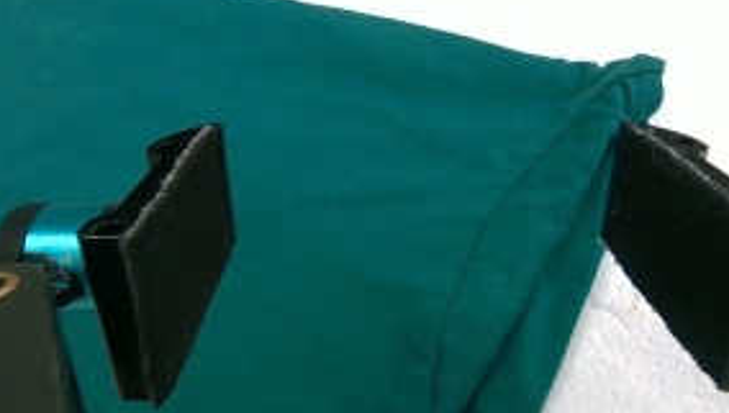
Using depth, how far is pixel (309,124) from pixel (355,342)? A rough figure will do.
0.09m.
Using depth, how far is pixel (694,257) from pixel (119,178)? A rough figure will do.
0.19m.
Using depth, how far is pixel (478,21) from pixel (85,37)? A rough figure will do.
0.19m.
